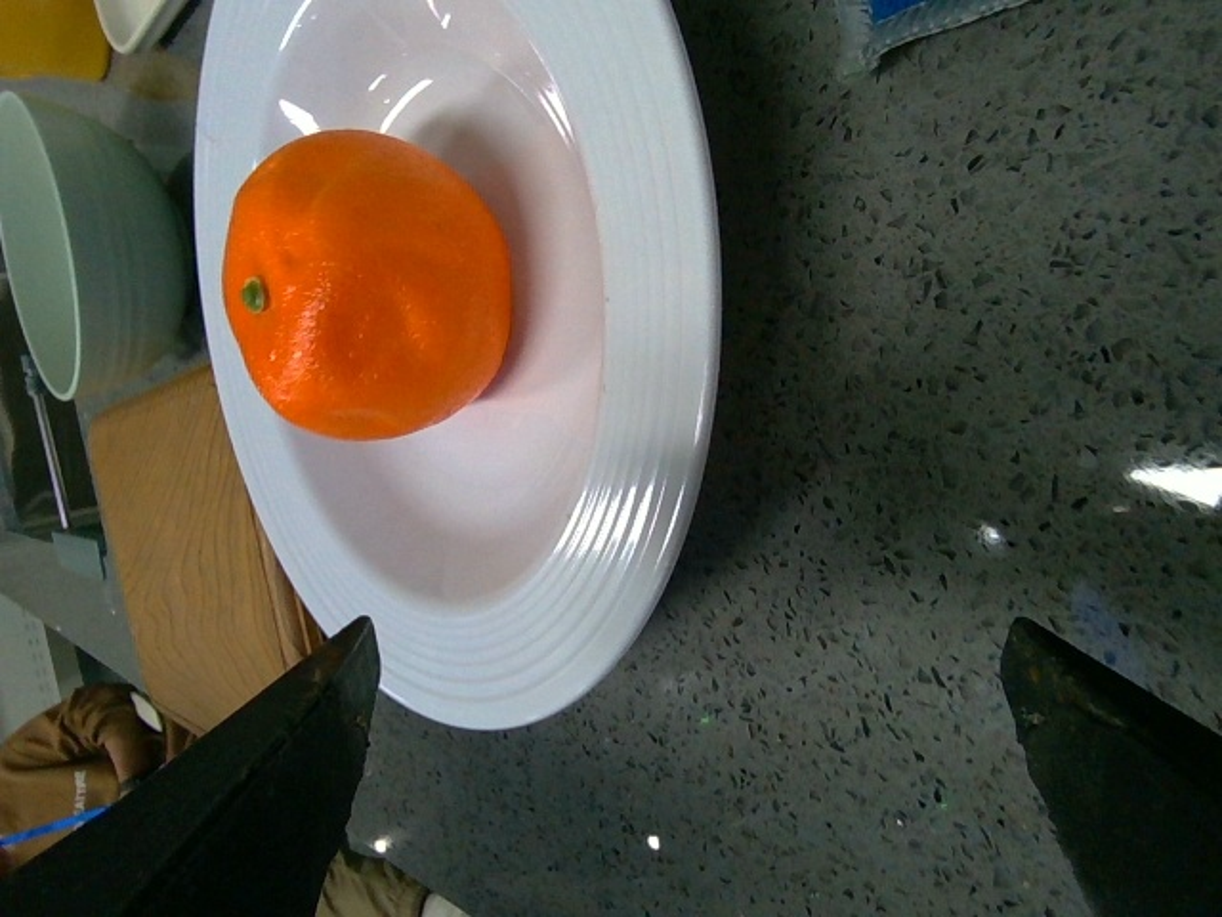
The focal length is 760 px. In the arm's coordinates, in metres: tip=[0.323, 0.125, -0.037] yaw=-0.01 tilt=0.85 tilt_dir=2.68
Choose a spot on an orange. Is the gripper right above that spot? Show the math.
Orange: at (367, 258)
Going straight down, the gripper lands at: (893, 544)
Gap right in the picture ~ -0.090 m
Gap up in the picture ~ 0.053 m
Picture right, in the arm's axes = (cos(yaw), sin(yaw)) = (cos(-0.01), sin(-0.01)) = (1.000, -0.010)
Picture up, in the arm's axes = (-sin(yaw), cos(yaw)) = (0.010, 1.000)
Move = gap right * picture right + gap up * picture up = -0.090 * (1.000, -0.010) + 0.053 * (0.010, 1.000) = (-0.089, 0.054) m
Goal = tip + move = (0.323, 0.125) + (-0.089, 0.054) = (0.234, 0.179) m
Length of the move = sqrt((-0.089)**2 + 0.054**2) = 0.104 m
Lined up (within 0.02 m)? 0.104 >= 0.02, so no
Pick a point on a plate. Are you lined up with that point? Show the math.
Plate: at (506, 539)
Going straight down, the gripper lands at: (893, 544)
Gap right in the picture ~ -0.094 m
Gap up in the picture ~ -0.016 m
Picture right, in the arm's axes = (cos(yaw), sin(yaw)) = (cos(-0.01), sin(-0.01)) = (1.000, -0.010)
Picture up, in the arm's axes = (-sin(yaw), cos(yaw)) = (0.010, 1.000)
Move = gap right * picture right + gap up * picture up = -0.094 * (1.000, -0.010) + (-0.016) * (0.010, 1.000) = (-0.094, -0.015) m
Goal = tip + move = (0.323, 0.125) + (-0.094, -0.015) = (0.229, 0.110) m
Length of the move = sqrt((-0.094)**2 + (-0.015)**2) = 0.095 m
Lined up (within 0.02 m)? 0.095 >= 0.02, so no
